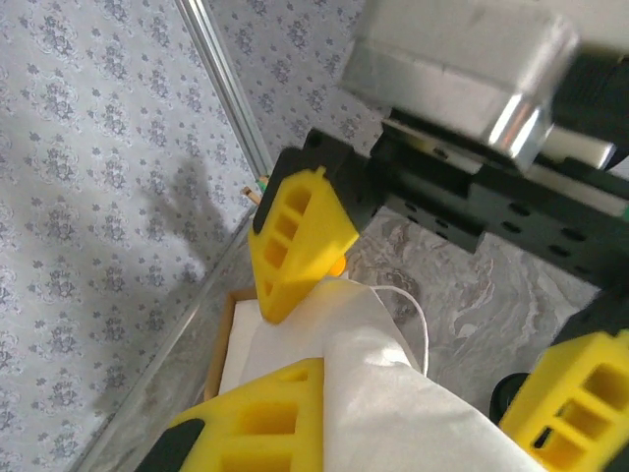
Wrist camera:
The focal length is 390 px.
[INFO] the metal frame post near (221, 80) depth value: 0.79 m
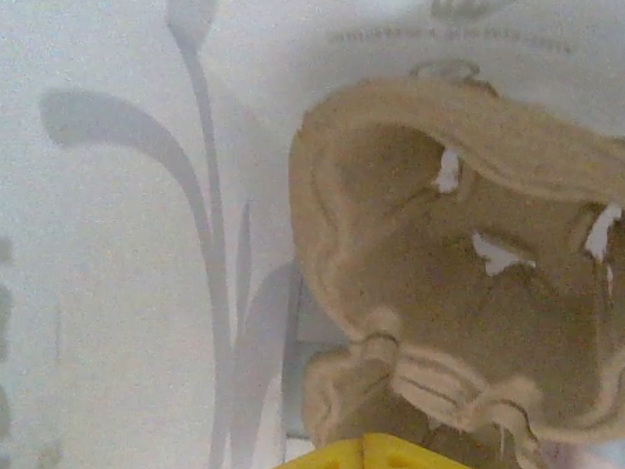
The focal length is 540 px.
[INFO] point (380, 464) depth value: 0.08 m
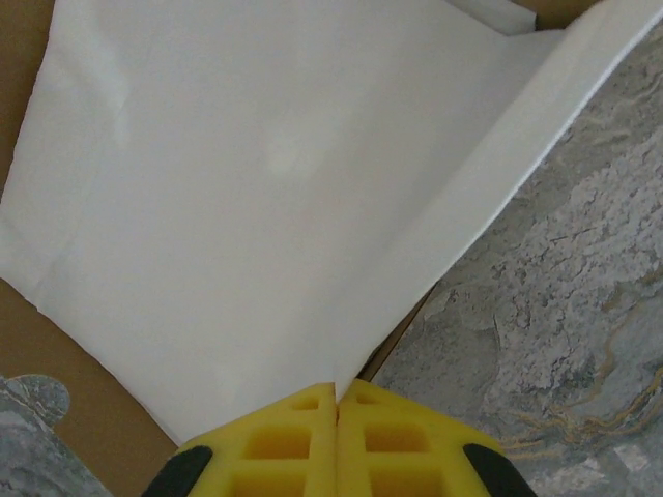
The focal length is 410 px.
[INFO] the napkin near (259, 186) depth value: 0.16 m
